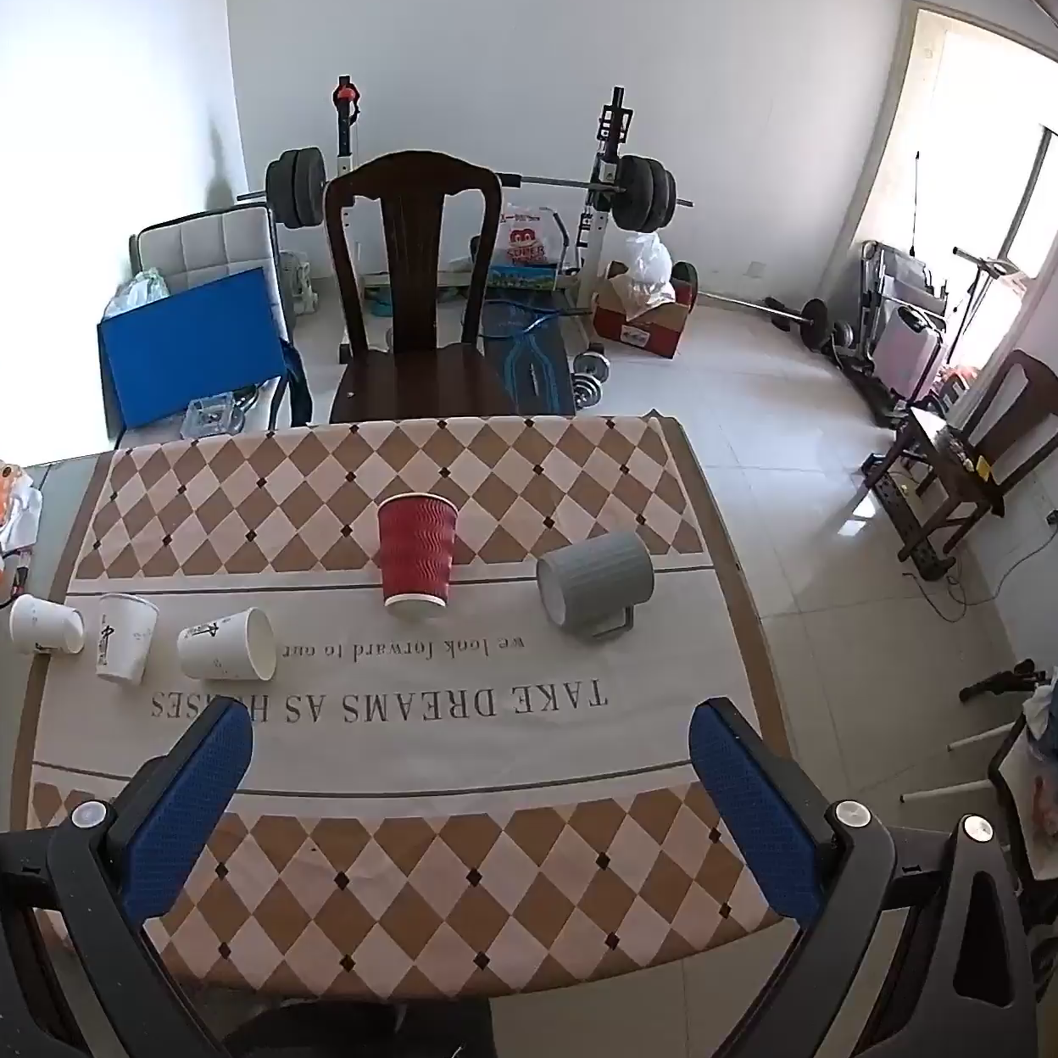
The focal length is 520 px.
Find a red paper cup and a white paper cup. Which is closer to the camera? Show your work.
Red paper cup: at (415, 520), depth ≈ 53.1 cm
White paper cup: at (236, 647), depth ≈ 45.6 cm
Depths: 45.6 < 53.1
Answer: white paper cup
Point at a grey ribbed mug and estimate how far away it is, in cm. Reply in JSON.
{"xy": [590, 581], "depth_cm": 50.0}
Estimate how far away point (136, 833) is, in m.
0.06
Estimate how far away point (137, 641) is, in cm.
47.4
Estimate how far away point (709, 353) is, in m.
2.13
